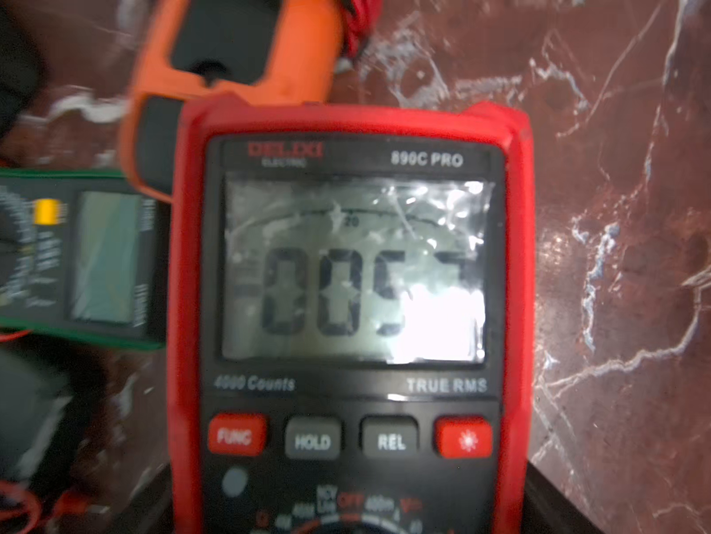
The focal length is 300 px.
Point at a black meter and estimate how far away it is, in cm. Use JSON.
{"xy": [58, 238], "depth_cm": 15.6}
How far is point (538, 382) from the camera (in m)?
0.146
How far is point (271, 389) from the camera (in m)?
0.061
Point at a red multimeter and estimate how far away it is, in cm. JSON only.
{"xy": [352, 249], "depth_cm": 6.3}
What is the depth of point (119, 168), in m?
0.187
